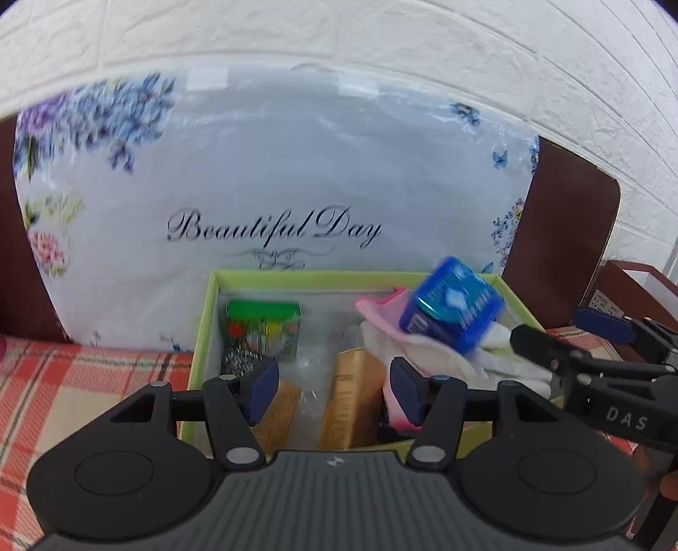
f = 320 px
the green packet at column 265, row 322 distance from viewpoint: 0.254 metres
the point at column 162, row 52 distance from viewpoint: 0.160 metres
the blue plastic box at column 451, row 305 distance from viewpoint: 0.208 metres
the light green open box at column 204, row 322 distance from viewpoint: 0.197 metres
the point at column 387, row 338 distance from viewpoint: 0.229 metres
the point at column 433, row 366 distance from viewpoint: 0.196 metres
